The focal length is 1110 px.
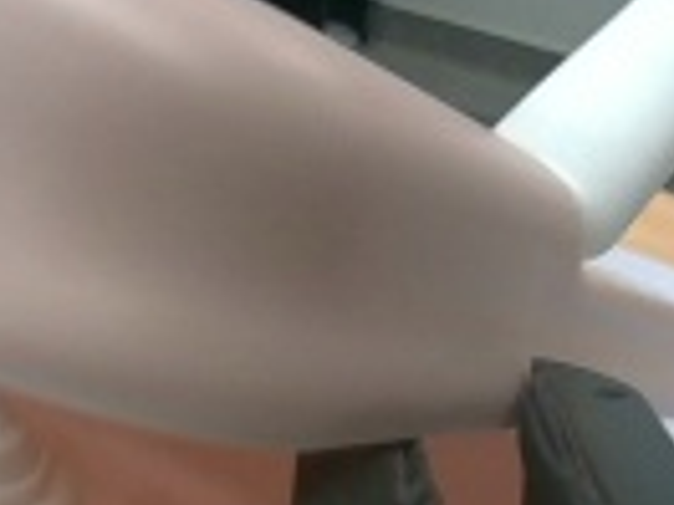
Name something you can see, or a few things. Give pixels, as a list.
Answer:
- handle (620, 63)

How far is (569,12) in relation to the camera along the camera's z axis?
6.141ft

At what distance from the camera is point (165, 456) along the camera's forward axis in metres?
0.344

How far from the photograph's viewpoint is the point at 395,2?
6.718 feet

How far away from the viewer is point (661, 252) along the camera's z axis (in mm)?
486
